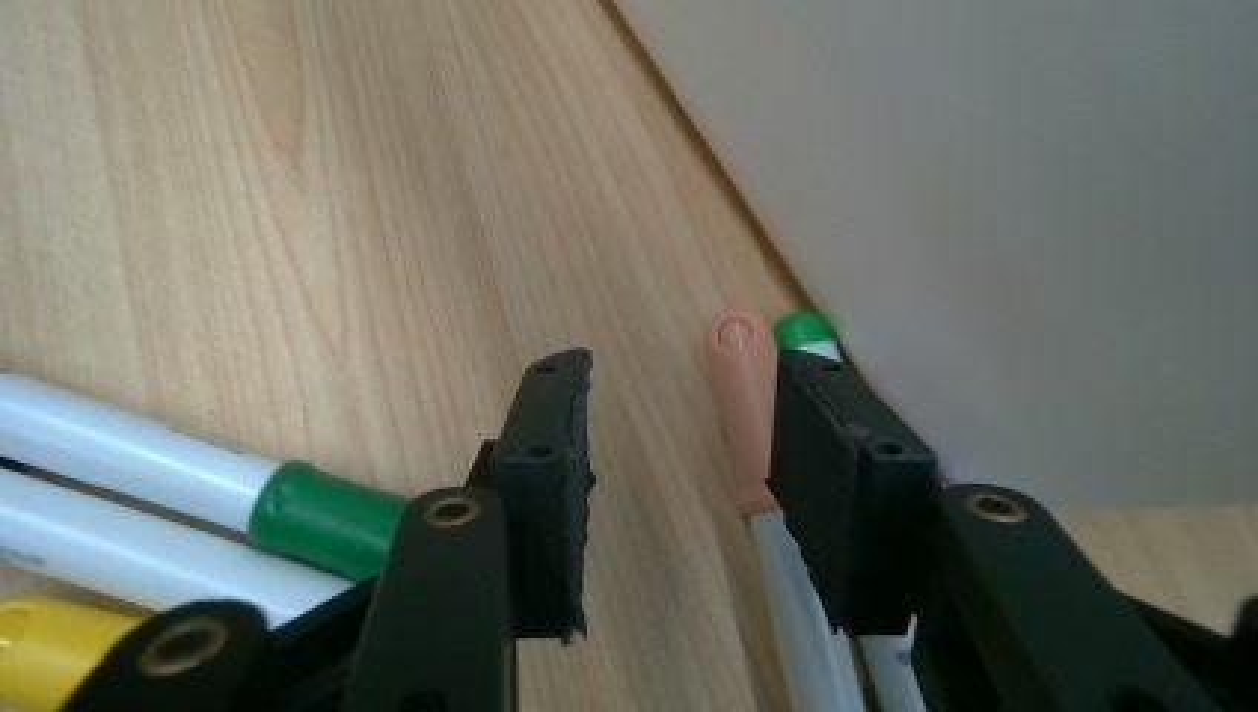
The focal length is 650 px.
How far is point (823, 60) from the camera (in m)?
0.12
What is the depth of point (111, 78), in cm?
15.1
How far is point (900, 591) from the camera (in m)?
0.07
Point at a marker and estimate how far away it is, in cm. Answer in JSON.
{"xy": [313, 517], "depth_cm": 12.1}
